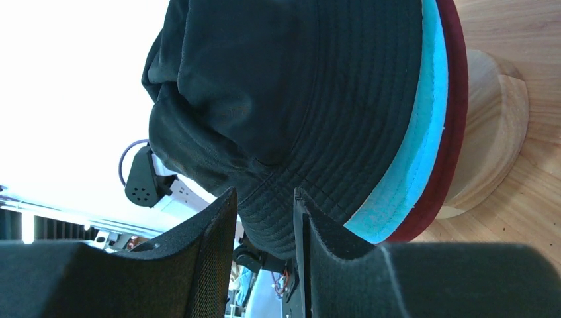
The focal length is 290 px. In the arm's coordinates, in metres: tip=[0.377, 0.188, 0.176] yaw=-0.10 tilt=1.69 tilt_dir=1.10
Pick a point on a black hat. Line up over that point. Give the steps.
Black hat: pixel (279, 79)
Going straight down, the gripper lands at: (526, 267)
Error right in the picture ≈ 0.052 m, after correcting for the viewing angle (in raw pixels, the point is left of the landing spot)
Error up in the picture ≈ 0.037 m
Picture right, in the arm's axes = (cos(yaw), sin(yaw)) = (cos(-0.10), sin(-0.10)) = (0.995, -0.100)
Picture up, in the arm's axes = (-sin(yaw), cos(yaw)) = (0.100, 0.995)
Move = error right × picture right + error up × picture up = 0.052 × (0.995, -0.100) + 0.037 × (0.100, 0.995) = (0.055, 0.032) m
Target = tip + move = (0.377, 0.188) + (0.055, 0.032) = (0.432, 0.220) m
Distance to move = √(0.055² + 0.032²) = 0.064 m
Lined up before moving (within 0.02 m)? 0.064 ≥ 0.02, so no
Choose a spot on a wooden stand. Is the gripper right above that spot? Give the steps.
Wooden stand: pixel (499, 108)
Going straight down, the gripper lands at: (526, 267)
Error right in the picture ≈ 0.076 m, after correcting for the viewing angle (in raw pixels, the point is left of the landing spot)
Error up in the picture ≈ 0.066 m
Picture right, in the arm's axes = (cos(yaw), sin(yaw)) = (cos(-0.10), sin(-0.10)) = (0.995, -0.100)
Picture up, in the arm's axes = (-sin(yaw), cos(yaw)) = (0.100, 0.995)
Move = error right × picture right + error up × picture up = 0.076 × (0.995, -0.100) + 0.066 × (0.100, 0.995) = (0.082, 0.058) m
Target = tip + move = (0.377, 0.188) + (0.082, 0.058) = (0.459, 0.246) m
Distance to move = √(0.082² + 0.058²) = 0.100 m
Lined up (within 0.02 m)? 0.100 ≥ 0.02, so no
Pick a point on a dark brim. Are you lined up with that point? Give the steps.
Dark brim: pixel (335, 165)
Going straight down, the gripper lands at: (526, 267)
Error right in the picture ≈ 0.017 m, after correcting for the viewing angle (in raw pixels, the point is left of the landing spot)
Error up in the picture ≈ 0.026 m
Picture right, in the arm's axes = (cos(yaw), sin(yaw)) = (cos(-0.10), sin(-0.10)) = (0.995, -0.100)
Picture up, in the arm's axes = (-sin(yaw), cos(yaw)) = (0.100, 0.995)
Move = error right × picture right + error up × picture up = 0.017 × (0.995, -0.100) + 0.026 × (0.100, 0.995) = (0.020, 0.024) m
Target = tip + move = (0.377, 0.188) + (0.020, 0.024) = (0.397, 0.212) m
Distance to move = √(0.020² + 0.024²) = 0.031 m
Lined up (within 0.02 m)? 0.031 ≥ 0.02, so no
